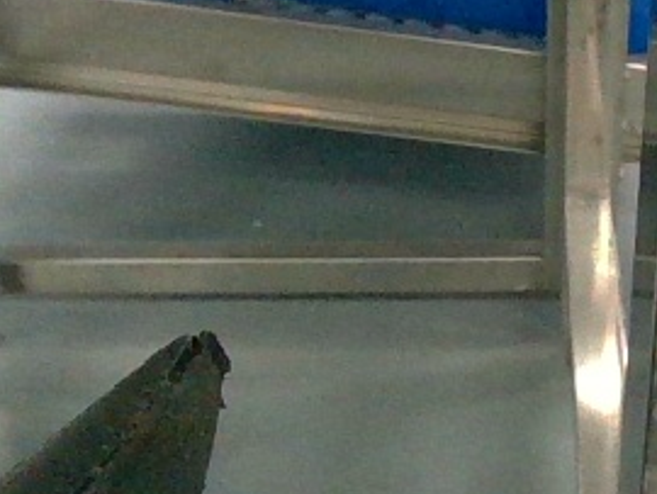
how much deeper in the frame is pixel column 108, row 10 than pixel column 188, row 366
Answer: 77.5 cm
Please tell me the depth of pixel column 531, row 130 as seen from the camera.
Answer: 88.3 cm
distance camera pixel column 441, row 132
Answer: 89.9 cm
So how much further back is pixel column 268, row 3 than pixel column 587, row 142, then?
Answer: 12.8 cm
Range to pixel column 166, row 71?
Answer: 90.8 cm
